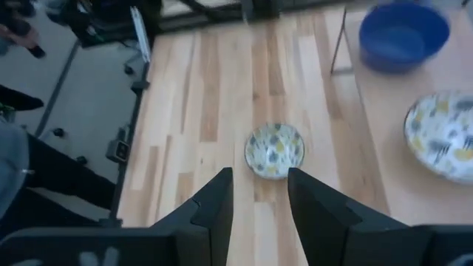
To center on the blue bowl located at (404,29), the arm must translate right.
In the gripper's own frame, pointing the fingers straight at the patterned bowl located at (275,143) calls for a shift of 0.072 m to the right and 0.148 m down.
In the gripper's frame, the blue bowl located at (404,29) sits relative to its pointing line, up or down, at 0.080 m up.
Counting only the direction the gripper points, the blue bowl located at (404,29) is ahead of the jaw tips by 0.342 m.
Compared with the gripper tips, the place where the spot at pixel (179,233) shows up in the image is lower.
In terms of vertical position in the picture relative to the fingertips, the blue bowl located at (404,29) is further up.
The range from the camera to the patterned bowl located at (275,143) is 0.525 m.
